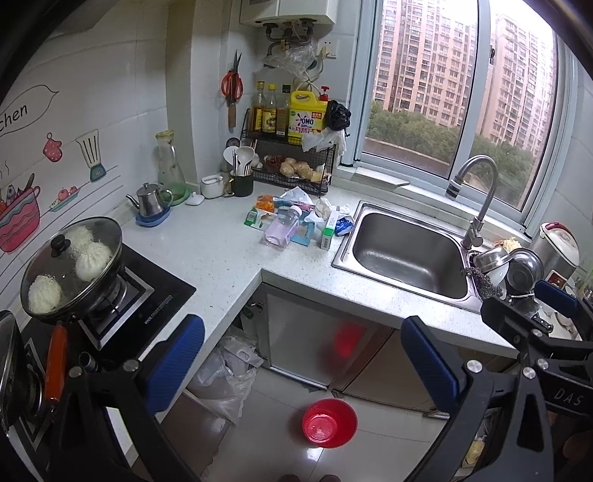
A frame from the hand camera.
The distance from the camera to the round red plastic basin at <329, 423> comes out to 83.1 cm.
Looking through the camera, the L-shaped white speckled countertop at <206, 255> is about 57.9 cm away.
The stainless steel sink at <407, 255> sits 88.2 cm from the camera.
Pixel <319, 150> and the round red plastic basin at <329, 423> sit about 118.9 cm from each other.
